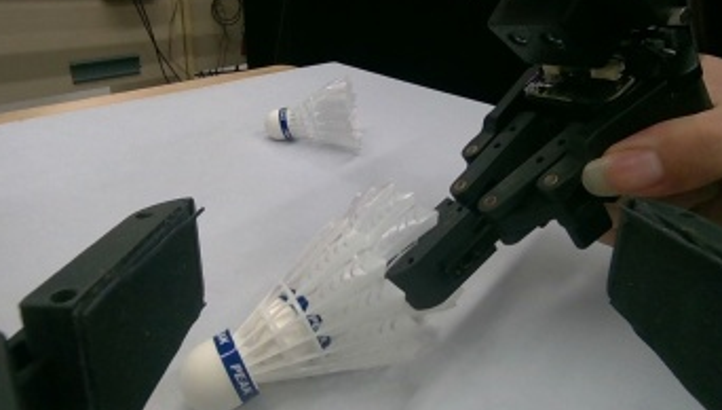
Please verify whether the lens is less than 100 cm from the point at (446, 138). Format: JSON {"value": true}
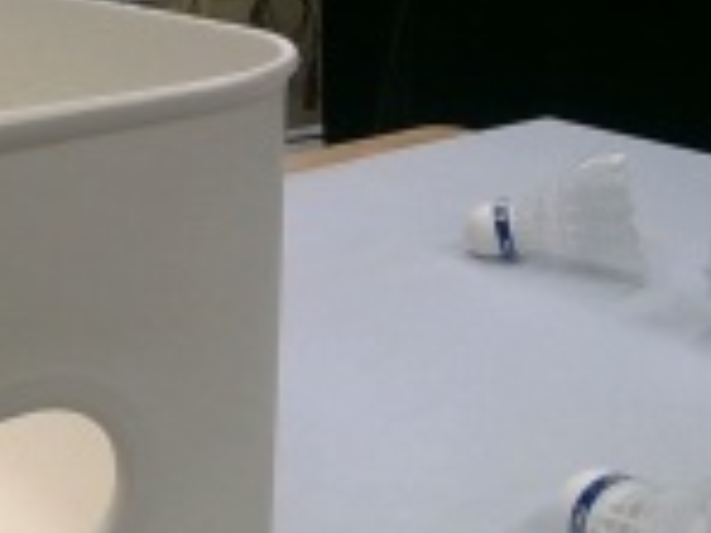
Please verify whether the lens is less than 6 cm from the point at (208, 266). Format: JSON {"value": false}
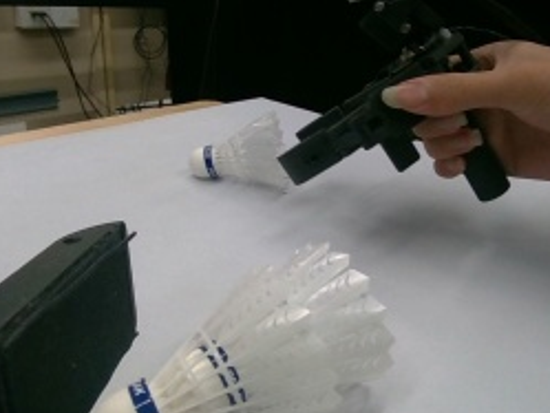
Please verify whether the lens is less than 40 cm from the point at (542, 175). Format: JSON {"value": true}
